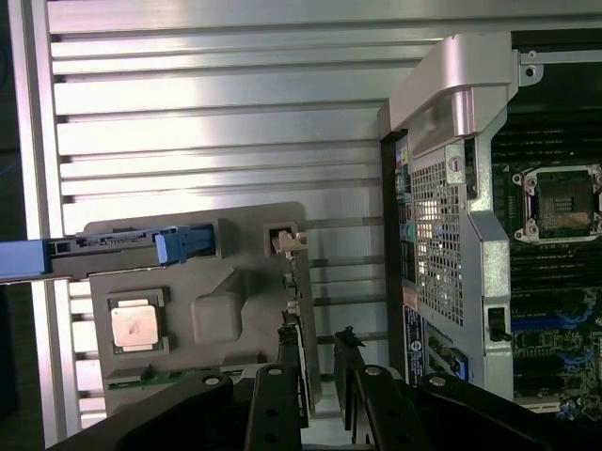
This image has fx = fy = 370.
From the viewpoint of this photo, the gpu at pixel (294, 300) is 0.31 m away.
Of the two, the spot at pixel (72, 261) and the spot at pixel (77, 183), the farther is the spot at pixel (77, 183).
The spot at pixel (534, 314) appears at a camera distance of 0.37 m.
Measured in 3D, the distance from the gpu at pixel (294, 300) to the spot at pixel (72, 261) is 0.16 m.
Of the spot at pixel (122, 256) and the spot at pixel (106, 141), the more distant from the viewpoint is the spot at pixel (106, 141).
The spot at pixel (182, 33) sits 0.37 m from the camera.
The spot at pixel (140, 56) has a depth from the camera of 0.37 m.
